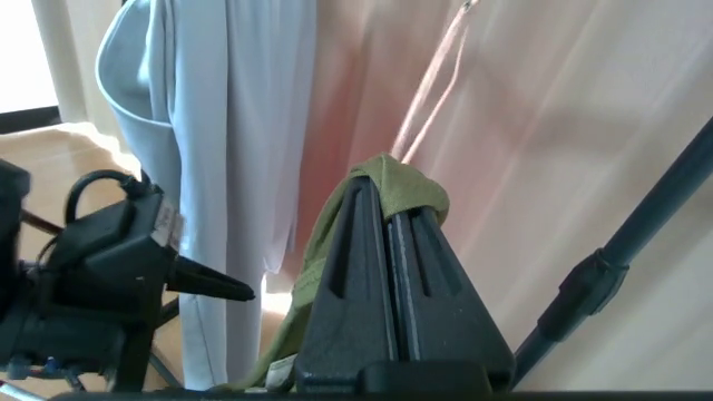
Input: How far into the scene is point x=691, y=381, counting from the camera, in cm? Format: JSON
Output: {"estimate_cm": 50.4}
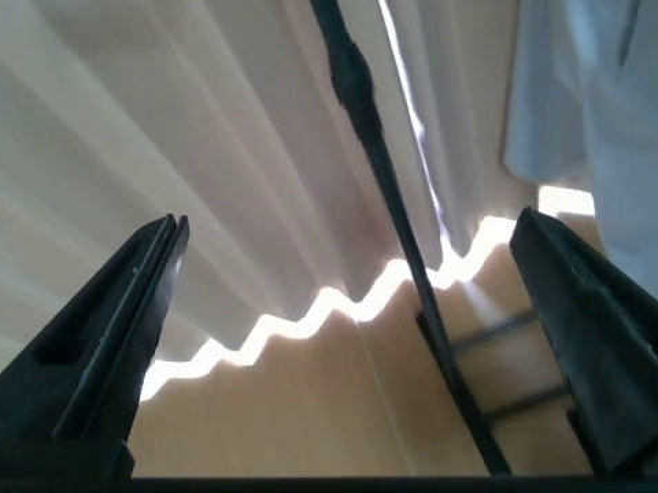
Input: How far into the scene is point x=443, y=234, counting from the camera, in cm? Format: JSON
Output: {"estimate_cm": 91.8}
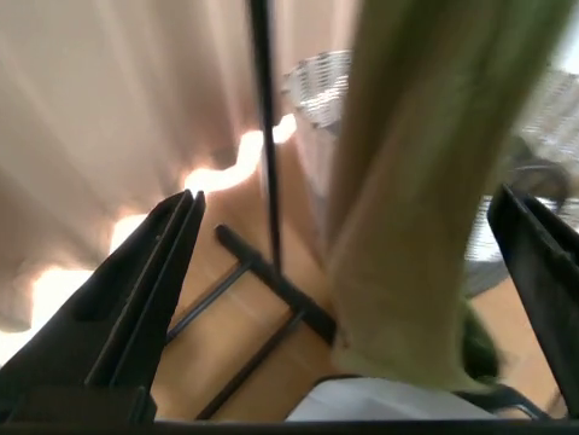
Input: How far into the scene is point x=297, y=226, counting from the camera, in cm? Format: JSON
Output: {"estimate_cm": 89.4}
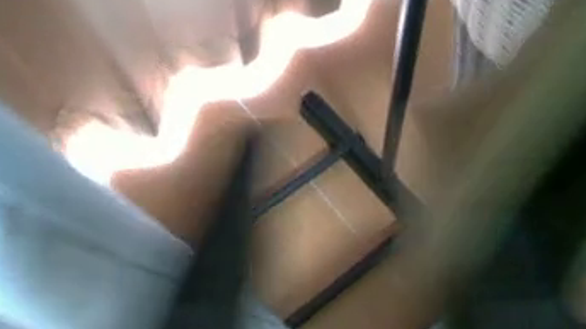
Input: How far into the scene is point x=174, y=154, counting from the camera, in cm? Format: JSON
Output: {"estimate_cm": 84.0}
